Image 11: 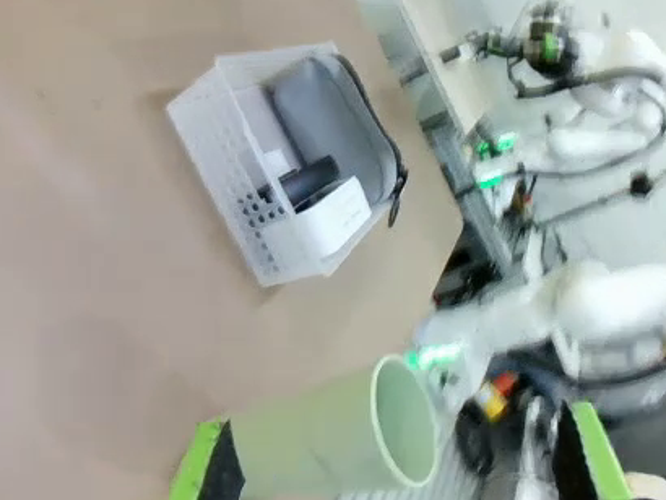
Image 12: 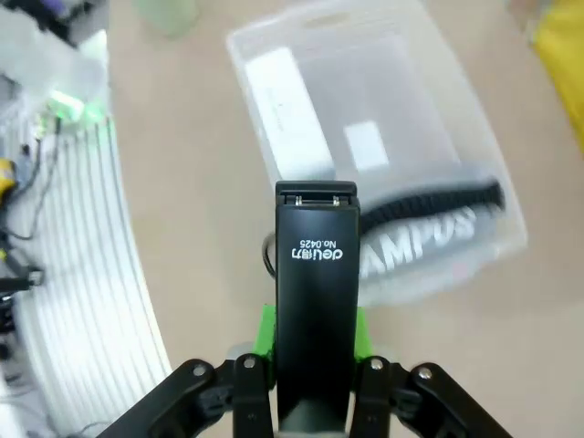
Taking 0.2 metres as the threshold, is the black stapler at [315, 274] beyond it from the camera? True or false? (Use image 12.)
False
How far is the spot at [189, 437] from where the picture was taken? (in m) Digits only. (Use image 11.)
0.410
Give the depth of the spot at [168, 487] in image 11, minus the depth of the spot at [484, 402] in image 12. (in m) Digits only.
0.097
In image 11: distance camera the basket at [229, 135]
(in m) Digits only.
0.500
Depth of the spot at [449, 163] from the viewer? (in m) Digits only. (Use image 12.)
0.309
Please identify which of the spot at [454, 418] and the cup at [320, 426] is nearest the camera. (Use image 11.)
cup at [320, 426]
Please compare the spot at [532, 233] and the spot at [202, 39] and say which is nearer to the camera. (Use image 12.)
spot at [532, 233]
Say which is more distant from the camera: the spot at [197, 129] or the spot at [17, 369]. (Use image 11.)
spot at [197, 129]
